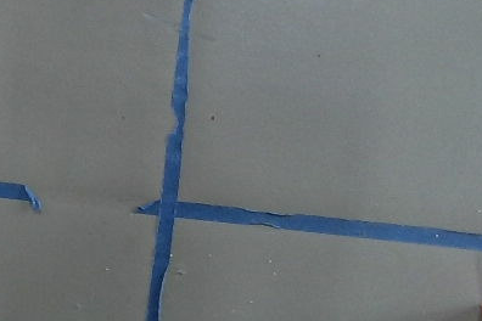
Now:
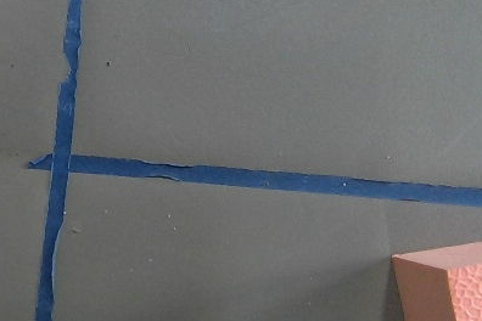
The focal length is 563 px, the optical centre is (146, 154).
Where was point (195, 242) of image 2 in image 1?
[294, 286]
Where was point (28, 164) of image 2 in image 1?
[137, 209]
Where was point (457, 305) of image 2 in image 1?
out of view
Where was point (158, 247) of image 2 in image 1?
[259, 290]
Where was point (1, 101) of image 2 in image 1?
[113, 150]
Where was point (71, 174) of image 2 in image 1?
[177, 219]
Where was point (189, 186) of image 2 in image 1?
[288, 234]
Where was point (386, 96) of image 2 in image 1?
[476, 154]
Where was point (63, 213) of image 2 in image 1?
[170, 255]
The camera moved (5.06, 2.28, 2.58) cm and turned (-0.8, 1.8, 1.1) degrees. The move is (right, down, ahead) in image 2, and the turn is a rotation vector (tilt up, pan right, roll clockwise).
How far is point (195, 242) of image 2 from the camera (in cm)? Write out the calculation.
In image 1: (294, 286)
Lens distortion: small
Corrected for the turn = (294, 286) rotated by (0.8, -1.8, -1.1) degrees = (277, 274)
Shift in x = 277 - 195 = 82 px
Pixels from centre = 277 - 146 = 131 px
Depth = (focal length · move right - pixels from centre · move ahead) / shift = (563 · 5.06 - 131 · 2.58) / 82 = (2848.78 - 337.98) / 82 = 2510.8 / 82 = 30.6 cm
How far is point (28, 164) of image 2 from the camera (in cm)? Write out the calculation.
In image 1: (137, 209)
Lens distortion: small
Corrected for the turn = (137, 209) rotated by (0.8, -1.8, -1.1) degrees = (120, 201)
Shift in x = 120 - 28 = 92 px
Pixels from centre = 120 - 146 = -26 px
Depth = (focal length · move right - pixels from centre · move ahead) / shift = (563 · 5.06 - (-26) · 2.58) / 92 = (2848.78 - (-67.08)) / 92 = 2915.86 / 92 = 31.7 cm
